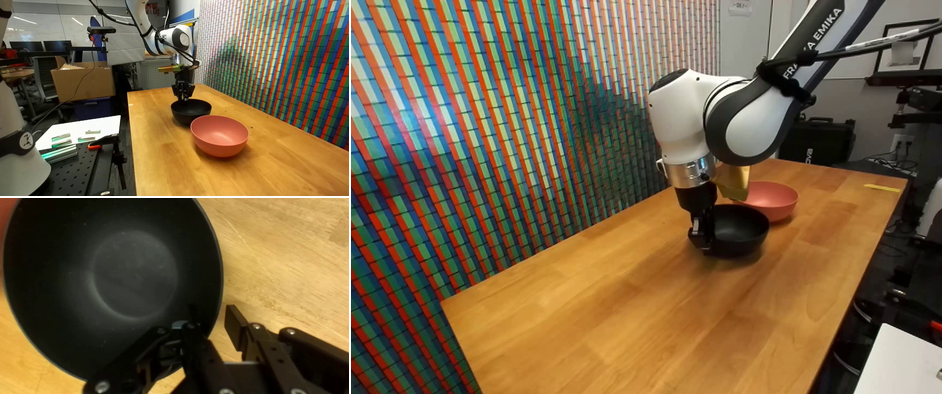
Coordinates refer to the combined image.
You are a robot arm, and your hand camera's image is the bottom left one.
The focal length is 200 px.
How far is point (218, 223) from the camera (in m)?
0.194
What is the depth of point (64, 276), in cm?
20.0
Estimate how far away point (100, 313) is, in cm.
21.4
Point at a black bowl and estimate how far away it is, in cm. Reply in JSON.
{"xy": [133, 274], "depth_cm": 21.0}
